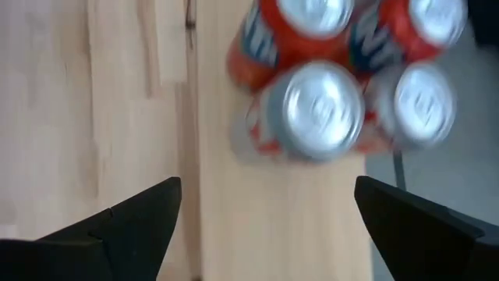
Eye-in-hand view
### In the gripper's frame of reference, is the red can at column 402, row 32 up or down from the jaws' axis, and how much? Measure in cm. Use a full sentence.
For the arm to point straight at the red can at column 402, row 32, its up/down shift in the tool frame is 6.7 cm up.

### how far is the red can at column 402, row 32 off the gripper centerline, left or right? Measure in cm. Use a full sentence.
The arm's lateral step to align the jaws with the red can at column 402, row 32 is 10.4 cm right.

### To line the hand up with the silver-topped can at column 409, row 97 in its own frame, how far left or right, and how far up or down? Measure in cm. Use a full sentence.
To line the gripper up with the silver-topped can at column 409, row 97 in its own frame, it should move 10.2 cm right and 2.4 cm up.

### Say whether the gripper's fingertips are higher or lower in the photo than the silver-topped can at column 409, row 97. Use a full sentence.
In the photo, the gripper's fingertips appear lower than the silver-topped can at column 409, row 97.

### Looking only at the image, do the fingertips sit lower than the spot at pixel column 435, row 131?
Yes.

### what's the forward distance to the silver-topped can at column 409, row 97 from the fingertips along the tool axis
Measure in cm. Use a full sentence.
Depth-wise, along the approach, the silver-topped can at column 409, row 97 lies in front of the fingers by 8.0 cm.

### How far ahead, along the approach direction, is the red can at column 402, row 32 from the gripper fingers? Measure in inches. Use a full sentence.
The gripper's remaining advance to be level with the red can at column 402, row 32 is 4.2 in.

